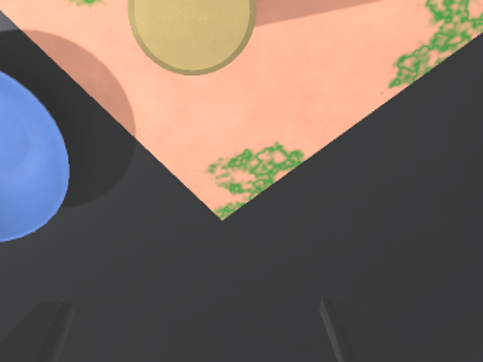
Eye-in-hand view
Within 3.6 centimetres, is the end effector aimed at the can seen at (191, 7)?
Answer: no
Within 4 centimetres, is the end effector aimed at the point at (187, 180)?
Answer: no
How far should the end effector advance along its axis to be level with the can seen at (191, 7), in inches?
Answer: 5 inches
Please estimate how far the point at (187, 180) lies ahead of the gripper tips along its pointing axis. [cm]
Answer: 24 centimetres
